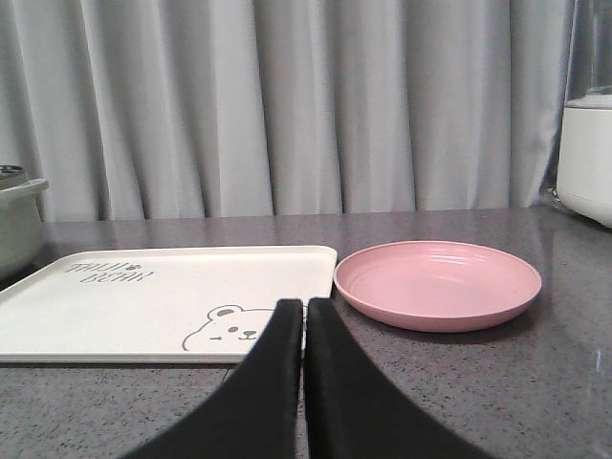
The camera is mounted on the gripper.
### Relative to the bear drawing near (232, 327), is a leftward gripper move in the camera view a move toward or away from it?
toward

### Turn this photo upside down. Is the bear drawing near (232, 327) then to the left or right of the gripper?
right

